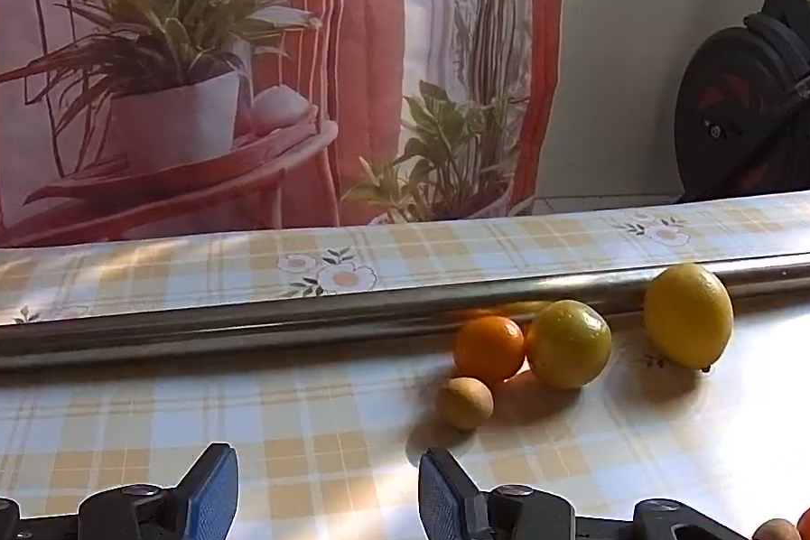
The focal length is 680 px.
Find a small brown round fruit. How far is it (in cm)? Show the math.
Position in the image: (464, 404)
Edge pixels: (439, 390), (489, 417)
Span in the image = √((489 − 439)² + (417 − 390)²) = 57 px
Actual span ≈ 2.8 cm
Distance = focal length × actual span ÷ span in the image = 680 × 2.8 ÷ 57 = 33.4 cm
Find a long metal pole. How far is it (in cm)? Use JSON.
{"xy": [247, 322], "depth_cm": 36.8}
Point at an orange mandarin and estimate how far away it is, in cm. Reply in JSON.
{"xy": [488, 347], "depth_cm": 34.3}
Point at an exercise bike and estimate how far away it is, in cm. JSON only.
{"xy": [807, 88], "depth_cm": 94.9}
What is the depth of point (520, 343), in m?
0.343
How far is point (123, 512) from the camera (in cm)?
9.5
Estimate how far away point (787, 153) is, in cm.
104.5
